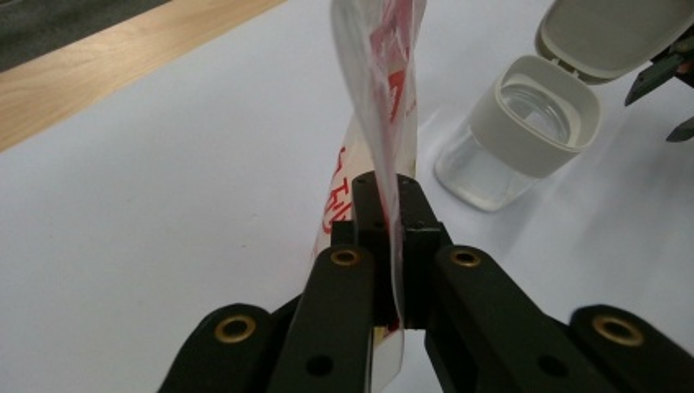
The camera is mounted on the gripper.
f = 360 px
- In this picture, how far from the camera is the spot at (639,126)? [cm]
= 40.5
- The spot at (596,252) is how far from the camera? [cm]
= 32.0
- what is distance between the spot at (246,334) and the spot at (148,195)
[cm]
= 24.0
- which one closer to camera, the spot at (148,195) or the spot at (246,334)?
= spot at (246,334)
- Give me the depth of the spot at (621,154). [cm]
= 38.1
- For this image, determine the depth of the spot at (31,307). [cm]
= 21.6
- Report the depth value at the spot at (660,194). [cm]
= 36.8
